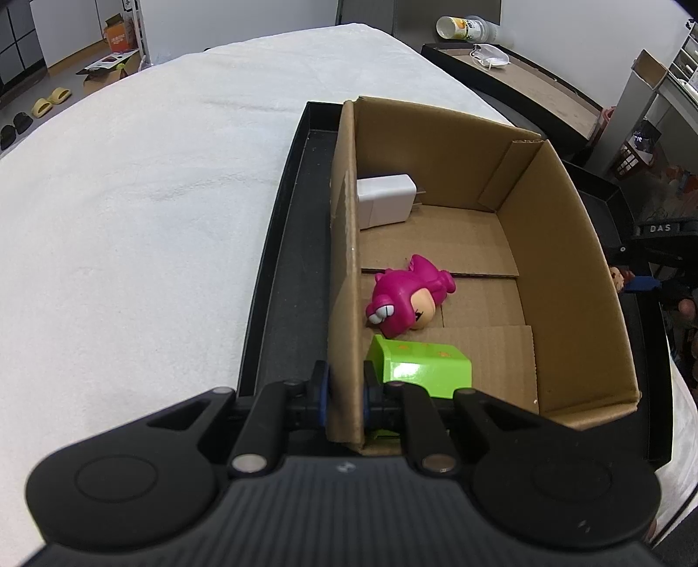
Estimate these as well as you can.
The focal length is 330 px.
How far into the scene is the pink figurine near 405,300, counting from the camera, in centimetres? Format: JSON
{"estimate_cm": 18.5}

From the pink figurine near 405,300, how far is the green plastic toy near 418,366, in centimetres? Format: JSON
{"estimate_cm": 4.7}

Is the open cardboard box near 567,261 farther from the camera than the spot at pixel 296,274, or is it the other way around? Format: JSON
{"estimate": "spot at pixel 296,274"}

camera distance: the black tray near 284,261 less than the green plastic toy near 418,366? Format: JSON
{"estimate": false}

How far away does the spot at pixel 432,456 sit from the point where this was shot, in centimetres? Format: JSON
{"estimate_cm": 6.0}

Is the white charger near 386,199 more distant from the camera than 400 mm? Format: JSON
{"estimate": false}

